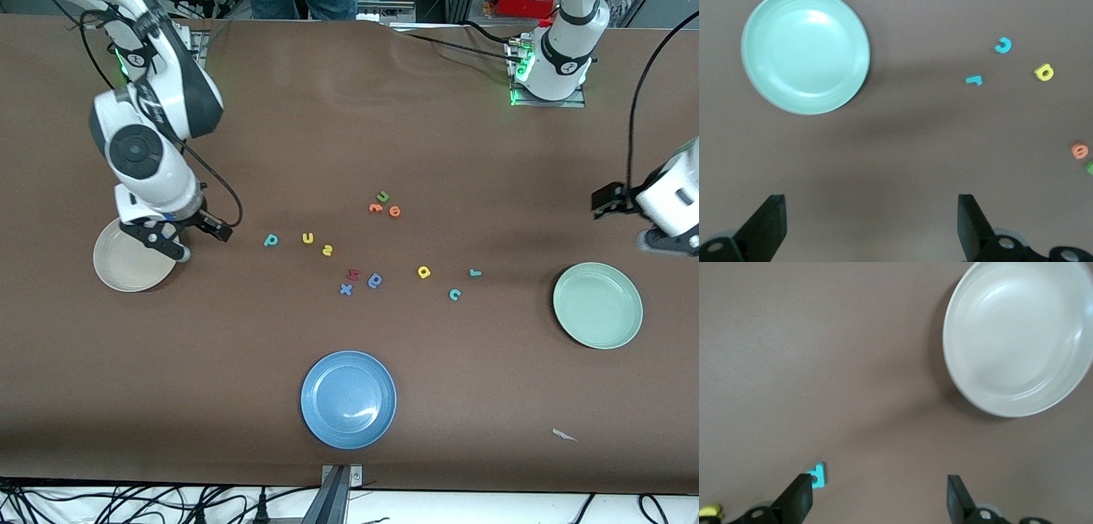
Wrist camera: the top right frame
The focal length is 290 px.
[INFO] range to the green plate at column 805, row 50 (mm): 470
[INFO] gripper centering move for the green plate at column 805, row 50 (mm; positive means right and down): -128, -99
